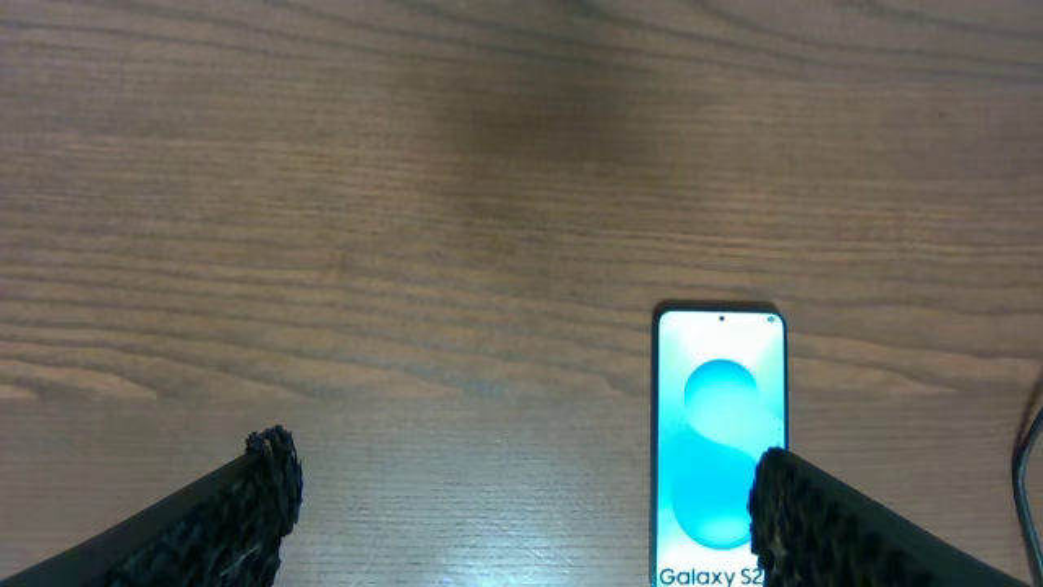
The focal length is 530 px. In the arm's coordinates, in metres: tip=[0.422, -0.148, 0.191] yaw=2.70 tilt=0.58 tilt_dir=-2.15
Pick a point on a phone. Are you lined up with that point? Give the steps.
Phone: pixel (719, 441)
Going straight down, the gripper lands at: (489, 399)
Offset right in the image ≈ 0.124 m
Offset up in the image ≈ -0.022 m
Image right, in the arm's axes = (cos(yaw), sin(yaw)) = (cos(2.70), sin(2.70)) = (-0.904, 0.427)
Image up, in the arm's axes = (-sin(yaw), cos(yaw)) = (-0.427, -0.904)
Move = offset right × image right + offset up × image up = 0.124 × (-0.904, 0.427) + (-0.022) × (-0.427, -0.904) = (-0.103, 0.073) m
Goal = tip + move = (0.422, -0.148) + (-0.103, 0.073) = (0.319, -0.075) m
Length of the move = √((-0.103)² + 0.073²) = 0.126 m
Lined up (within 0.02 m)? 0.126 ≥ 0.02, so no
